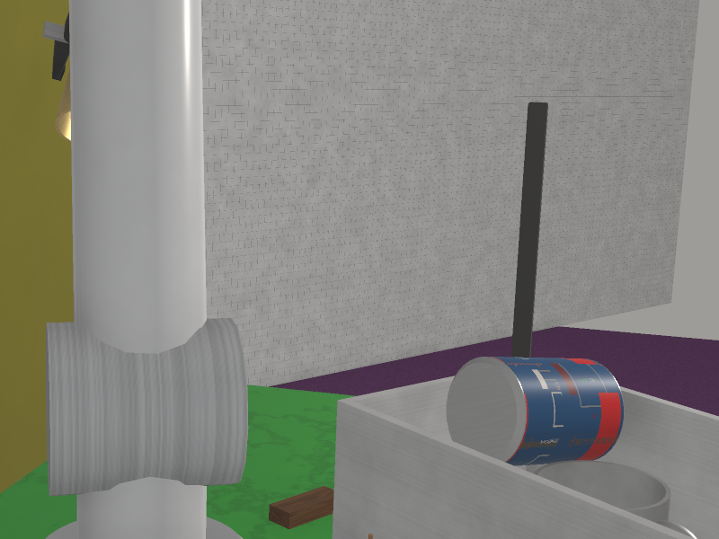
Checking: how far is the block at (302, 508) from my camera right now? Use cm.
89.5 cm
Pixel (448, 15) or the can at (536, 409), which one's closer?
the can at (536, 409)
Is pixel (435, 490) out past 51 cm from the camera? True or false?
true
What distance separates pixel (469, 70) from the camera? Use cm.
474.6 cm
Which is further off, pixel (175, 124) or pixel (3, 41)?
pixel (3, 41)
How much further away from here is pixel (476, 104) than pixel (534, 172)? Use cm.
103.3 cm
